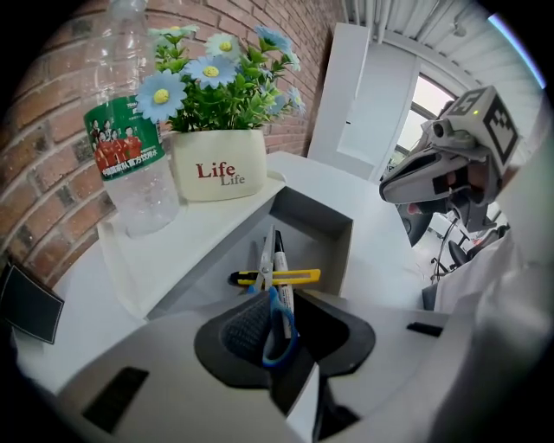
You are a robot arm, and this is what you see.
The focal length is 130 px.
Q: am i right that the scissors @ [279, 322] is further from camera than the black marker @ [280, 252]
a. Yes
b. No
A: b.
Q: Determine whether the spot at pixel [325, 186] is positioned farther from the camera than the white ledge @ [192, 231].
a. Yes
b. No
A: a.
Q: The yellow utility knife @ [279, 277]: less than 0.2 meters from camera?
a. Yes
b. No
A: a.
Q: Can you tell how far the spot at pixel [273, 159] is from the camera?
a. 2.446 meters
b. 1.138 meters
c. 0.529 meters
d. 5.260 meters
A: c.
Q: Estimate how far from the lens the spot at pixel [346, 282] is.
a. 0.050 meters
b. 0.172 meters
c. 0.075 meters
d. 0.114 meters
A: b.
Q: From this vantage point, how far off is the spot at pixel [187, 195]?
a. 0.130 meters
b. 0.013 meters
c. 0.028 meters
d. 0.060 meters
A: a.
